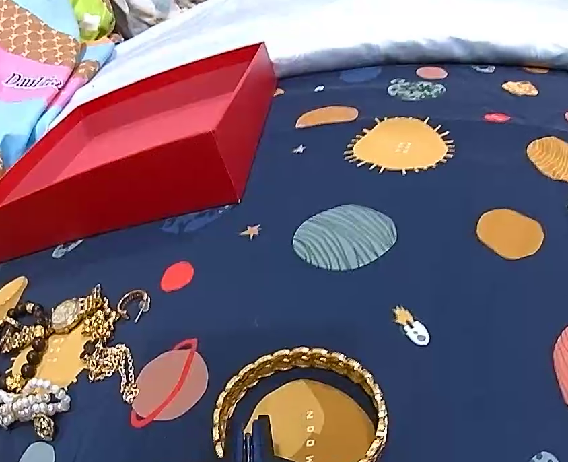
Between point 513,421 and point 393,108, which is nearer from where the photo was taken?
point 513,421

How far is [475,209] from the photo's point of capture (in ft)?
0.64

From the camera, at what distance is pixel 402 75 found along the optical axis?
38.0 centimetres

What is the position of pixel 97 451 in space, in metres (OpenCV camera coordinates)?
(-0.074, 0.084, 0.135)

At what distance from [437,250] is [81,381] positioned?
174 mm

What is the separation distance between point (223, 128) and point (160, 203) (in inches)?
2.37

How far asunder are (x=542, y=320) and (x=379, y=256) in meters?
0.08

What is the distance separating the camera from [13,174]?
343 millimetres

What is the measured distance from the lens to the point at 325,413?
13.0 cm

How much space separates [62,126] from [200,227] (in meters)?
0.30

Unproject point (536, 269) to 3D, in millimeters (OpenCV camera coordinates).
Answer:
(109, 10, 157)

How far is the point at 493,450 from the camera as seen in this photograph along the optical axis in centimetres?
10.3

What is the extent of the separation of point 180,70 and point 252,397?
384 millimetres

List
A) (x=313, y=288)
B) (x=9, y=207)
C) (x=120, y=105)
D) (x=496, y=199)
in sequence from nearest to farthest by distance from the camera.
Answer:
(x=313, y=288), (x=496, y=199), (x=9, y=207), (x=120, y=105)

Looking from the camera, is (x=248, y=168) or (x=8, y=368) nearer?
(x=8, y=368)

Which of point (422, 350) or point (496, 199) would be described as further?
point (496, 199)

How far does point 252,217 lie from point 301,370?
0.11m

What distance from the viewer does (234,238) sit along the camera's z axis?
0.22 meters

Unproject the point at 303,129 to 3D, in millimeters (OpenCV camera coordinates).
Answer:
(16, -78, 314)

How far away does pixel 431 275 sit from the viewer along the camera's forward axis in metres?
0.17

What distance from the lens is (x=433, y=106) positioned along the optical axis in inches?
12.10

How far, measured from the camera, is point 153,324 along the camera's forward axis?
0.19 m

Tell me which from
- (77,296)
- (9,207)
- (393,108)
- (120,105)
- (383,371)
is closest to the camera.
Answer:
(383,371)
